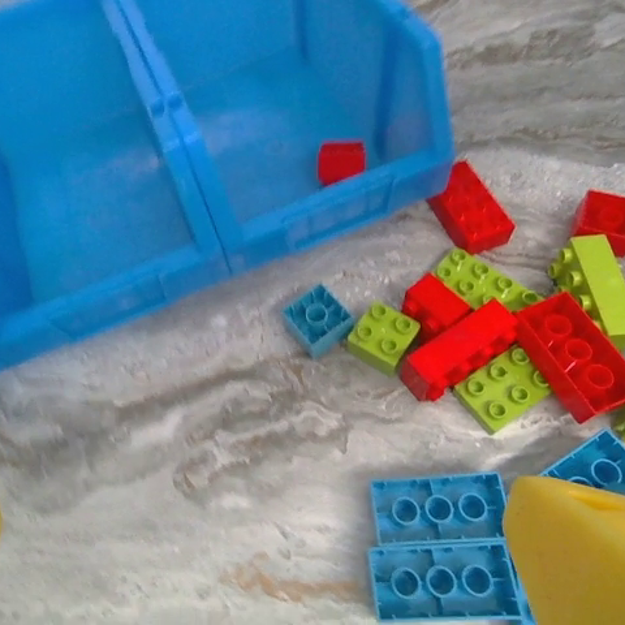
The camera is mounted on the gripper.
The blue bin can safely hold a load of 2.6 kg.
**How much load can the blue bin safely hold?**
2.6 kg

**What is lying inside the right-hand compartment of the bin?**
A small red block

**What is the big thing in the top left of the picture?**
A blue plastic bin with two compartments

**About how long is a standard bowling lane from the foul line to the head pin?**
60 feet (about 18.3 metres)

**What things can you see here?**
A blue divided bin, red, green and blue toy bricks, and part of a yellow object

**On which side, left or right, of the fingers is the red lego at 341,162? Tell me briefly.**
Right!

